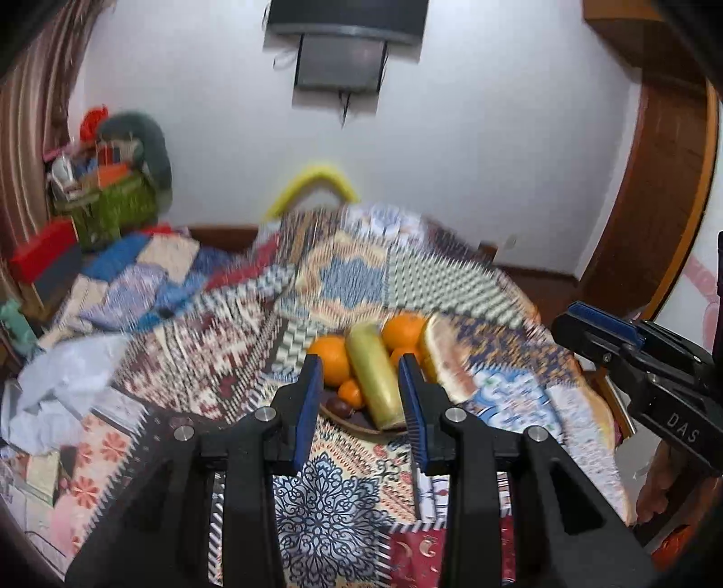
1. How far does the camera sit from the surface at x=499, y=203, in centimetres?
148
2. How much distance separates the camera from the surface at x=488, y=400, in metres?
0.30
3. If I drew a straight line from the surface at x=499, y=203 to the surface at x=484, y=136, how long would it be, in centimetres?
43
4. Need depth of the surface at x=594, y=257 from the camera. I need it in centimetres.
161
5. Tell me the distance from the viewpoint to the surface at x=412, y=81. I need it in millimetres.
1042
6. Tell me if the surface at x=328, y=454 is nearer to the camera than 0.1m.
no
